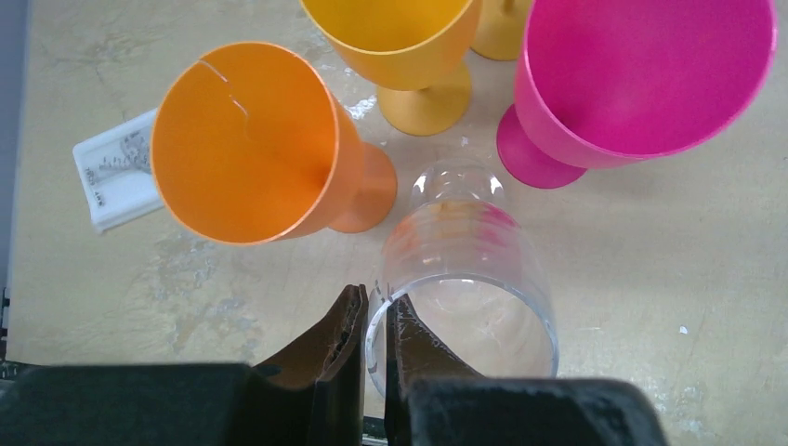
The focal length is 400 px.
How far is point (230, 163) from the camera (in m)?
0.208
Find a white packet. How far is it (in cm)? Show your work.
Pixel: (116, 177)
Endpoints: (109, 129), (143, 214)
Apparent span = √((143 − 109)² + (214 − 129)²) = 92 px
True span ≈ 8.3 cm
Distance from the camera = focal length × true span / apparent span = 400 × 8.3 / 92 = 36.1 cm
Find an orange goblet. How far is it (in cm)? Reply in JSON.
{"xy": [245, 139], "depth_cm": 21.4}
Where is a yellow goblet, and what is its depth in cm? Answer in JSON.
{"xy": [395, 28], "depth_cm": 23.9}
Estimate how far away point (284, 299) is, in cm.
33.2
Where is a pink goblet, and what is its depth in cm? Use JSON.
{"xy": [641, 74], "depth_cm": 20.1}
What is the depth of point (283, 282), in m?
0.332
